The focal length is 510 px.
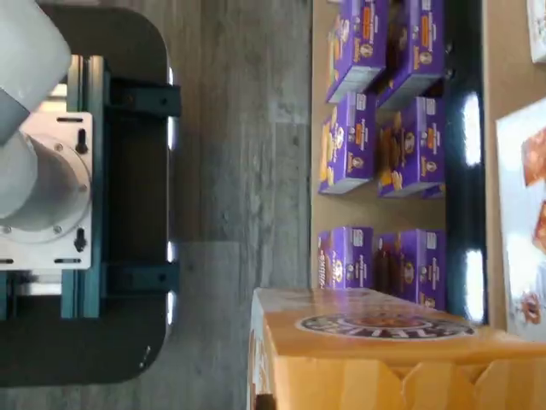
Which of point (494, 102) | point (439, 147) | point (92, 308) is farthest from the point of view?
point (439, 147)

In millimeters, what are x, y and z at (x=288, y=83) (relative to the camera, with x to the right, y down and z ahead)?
(18, -275, 1081)

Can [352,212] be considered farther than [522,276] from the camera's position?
Yes

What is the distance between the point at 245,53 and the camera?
1078 millimetres

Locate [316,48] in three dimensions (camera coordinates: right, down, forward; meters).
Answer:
(0.073, -0.329, 1.023)

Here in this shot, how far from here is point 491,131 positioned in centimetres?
35.0

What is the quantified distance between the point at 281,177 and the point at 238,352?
361mm

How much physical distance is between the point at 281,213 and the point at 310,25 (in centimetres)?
40.5

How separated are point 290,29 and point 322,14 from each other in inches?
3.59

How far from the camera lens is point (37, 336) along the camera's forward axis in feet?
2.166

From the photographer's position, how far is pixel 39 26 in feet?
1.170

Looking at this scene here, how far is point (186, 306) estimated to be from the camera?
1.010m

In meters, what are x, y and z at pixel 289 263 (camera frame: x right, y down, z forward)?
(0.019, 0.100, 1.043)

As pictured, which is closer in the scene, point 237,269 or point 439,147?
point 439,147

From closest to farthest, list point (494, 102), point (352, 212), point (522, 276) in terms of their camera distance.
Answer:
point (522, 276) → point (494, 102) → point (352, 212)

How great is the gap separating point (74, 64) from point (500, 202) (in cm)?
53.7

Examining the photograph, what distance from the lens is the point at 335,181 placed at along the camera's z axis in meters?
0.860

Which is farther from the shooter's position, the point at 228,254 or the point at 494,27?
the point at 228,254

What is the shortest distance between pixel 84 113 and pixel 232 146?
44.0 centimetres

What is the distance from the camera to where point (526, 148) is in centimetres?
31.4

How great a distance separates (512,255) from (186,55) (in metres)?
0.883

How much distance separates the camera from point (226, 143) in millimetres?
1053

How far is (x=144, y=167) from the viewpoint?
2.294 feet
